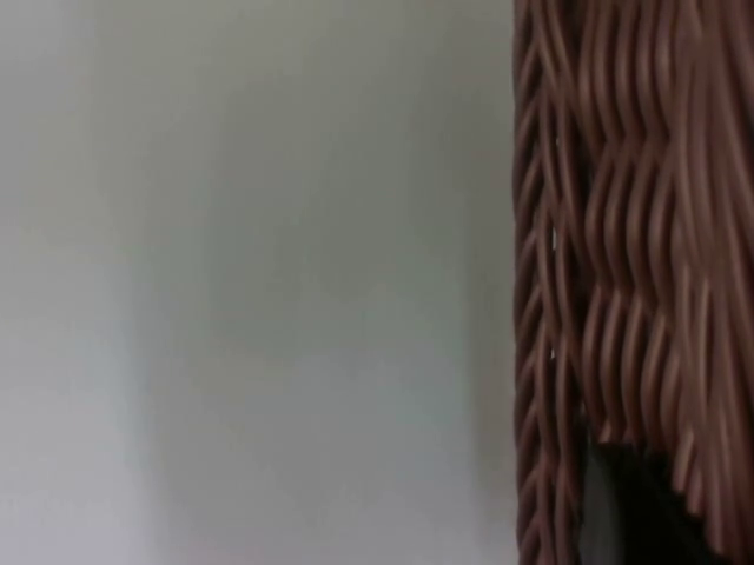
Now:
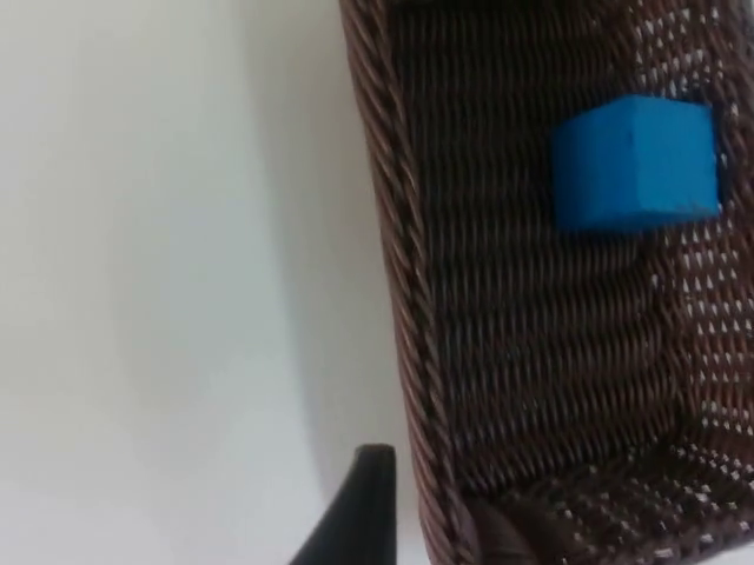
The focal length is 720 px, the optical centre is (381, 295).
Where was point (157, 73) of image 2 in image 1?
out of view
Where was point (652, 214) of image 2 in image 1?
out of view
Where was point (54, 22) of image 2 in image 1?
out of view
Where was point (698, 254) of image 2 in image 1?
out of view
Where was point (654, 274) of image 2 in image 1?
out of view
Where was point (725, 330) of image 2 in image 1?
out of view
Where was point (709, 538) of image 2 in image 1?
out of view
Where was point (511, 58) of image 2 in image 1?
out of view
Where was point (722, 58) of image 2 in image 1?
out of view
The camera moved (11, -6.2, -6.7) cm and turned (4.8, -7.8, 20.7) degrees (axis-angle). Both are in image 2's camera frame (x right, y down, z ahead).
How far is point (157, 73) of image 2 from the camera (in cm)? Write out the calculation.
Match in image 1: out of view, so can't triangulate
Depth ≈ 29.8 cm
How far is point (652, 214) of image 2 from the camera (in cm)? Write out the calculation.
Match in image 1: out of view, so can't triangulate
Depth ≈ 30.5 cm
